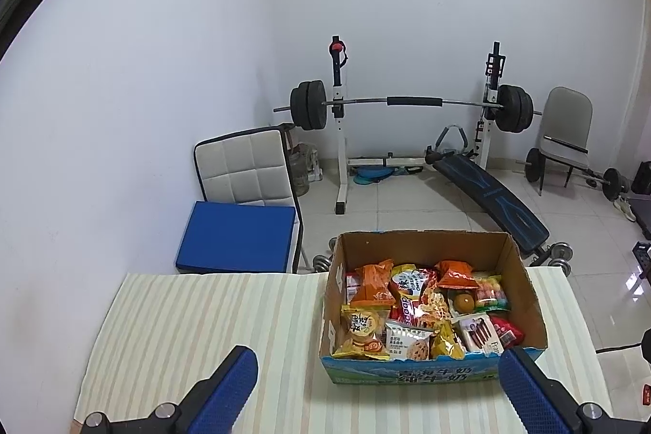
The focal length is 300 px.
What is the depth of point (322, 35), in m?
1.391
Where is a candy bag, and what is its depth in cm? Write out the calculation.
Location: (375, 276)
Edge pixels: (372, 264), (372, 306)
Span in pixels = 306 - 264 = 42 px
Real span ≈ 7.6 cm
Distance from the camera = focal length × real span / span in pixels = 300 × 7.6 / 42 = 54.3 cm
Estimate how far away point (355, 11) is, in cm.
127.9
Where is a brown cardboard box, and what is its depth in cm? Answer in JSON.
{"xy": [485, 250], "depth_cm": 54.4}
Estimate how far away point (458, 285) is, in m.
0.525
